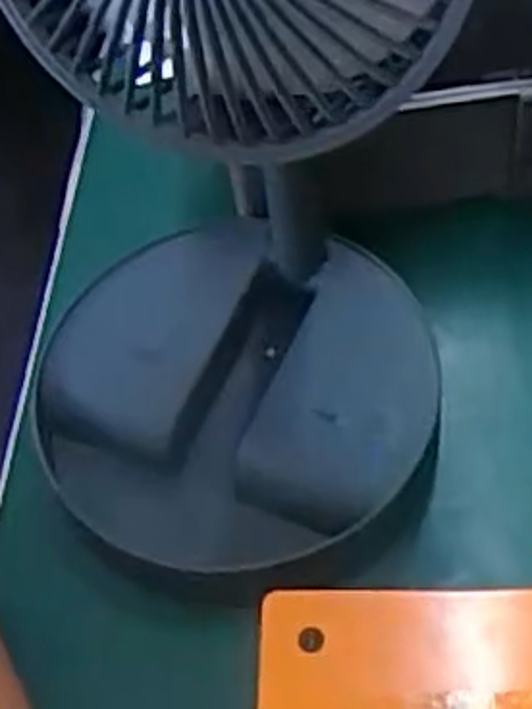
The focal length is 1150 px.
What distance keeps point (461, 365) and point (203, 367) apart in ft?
0.360

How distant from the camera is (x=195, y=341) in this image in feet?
1.580

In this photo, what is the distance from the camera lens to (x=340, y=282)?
478 millimetres

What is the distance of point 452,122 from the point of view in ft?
1.544

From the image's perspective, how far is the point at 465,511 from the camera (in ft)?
1.485

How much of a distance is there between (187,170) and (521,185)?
5.98 inches

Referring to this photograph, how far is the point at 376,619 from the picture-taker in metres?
0.353

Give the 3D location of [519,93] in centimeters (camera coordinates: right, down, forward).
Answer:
(10.4, -10.7, 46.0)

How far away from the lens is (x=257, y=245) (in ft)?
1.611

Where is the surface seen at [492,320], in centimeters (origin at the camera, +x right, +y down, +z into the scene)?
(10.0, -1.5, 50.5)

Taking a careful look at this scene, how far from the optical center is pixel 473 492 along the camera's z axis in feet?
1.502

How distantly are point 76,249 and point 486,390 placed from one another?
0.599 feet

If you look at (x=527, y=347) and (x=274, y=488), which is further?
(x=527, y=347)

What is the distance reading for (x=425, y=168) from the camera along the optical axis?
0.498 metres

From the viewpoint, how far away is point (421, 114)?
0.466m

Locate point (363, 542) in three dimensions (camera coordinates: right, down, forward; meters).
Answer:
(0.036, 0.067, 0.428)

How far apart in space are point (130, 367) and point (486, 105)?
0.597ft

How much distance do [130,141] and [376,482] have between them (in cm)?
16.9

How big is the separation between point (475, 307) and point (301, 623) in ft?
0.649

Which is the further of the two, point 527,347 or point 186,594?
point 527,347
